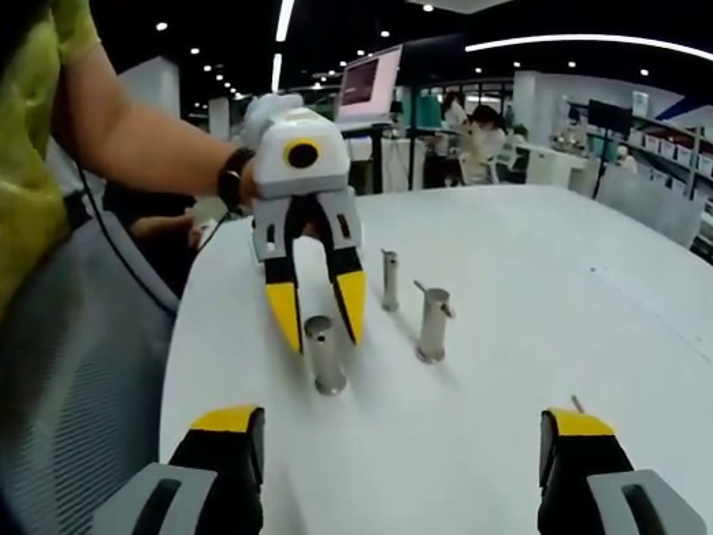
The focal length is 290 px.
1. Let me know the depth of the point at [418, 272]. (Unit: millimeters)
364
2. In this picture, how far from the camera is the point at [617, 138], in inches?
98.6
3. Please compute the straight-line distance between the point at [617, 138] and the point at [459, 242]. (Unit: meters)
4.386
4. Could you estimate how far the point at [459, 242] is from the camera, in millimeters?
439
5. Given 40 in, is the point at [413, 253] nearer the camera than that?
yep
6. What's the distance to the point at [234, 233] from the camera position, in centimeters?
52.6
